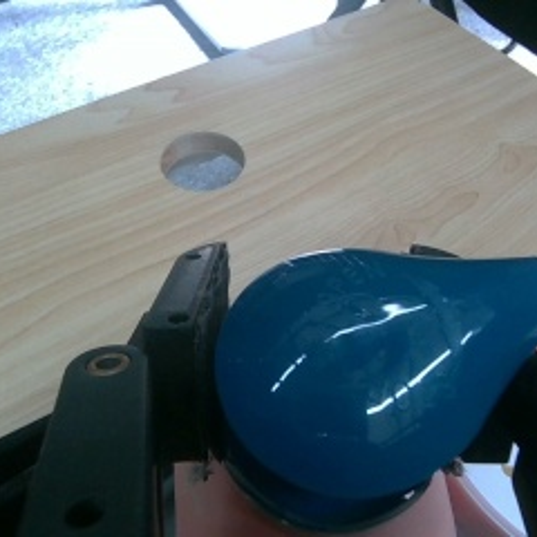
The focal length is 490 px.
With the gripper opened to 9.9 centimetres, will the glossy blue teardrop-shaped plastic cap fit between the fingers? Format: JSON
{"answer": true}
